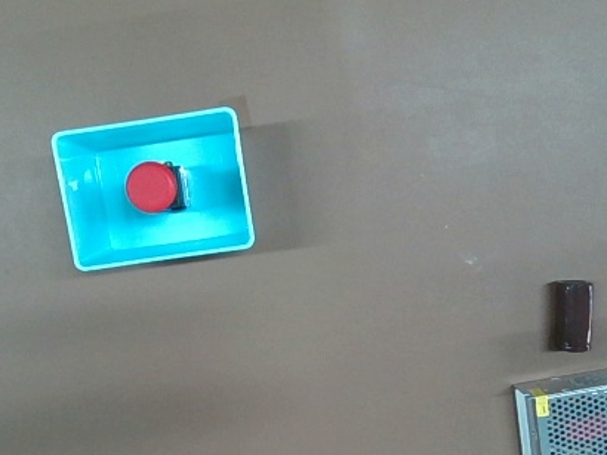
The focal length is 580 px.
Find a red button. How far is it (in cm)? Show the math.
Pixel: (151, 183)
Opposite edges: (126, 187), (178, 187)
Span in pixels = 178 - 126 = 52 px
Physical span: about 3.9 cm
Depth = focal length * physical span / span in pixels = 580 * 3.9 / 52 = 43.5 cm
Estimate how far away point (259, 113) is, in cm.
50.3
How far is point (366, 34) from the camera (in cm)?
49.3
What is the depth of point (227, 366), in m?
0.535
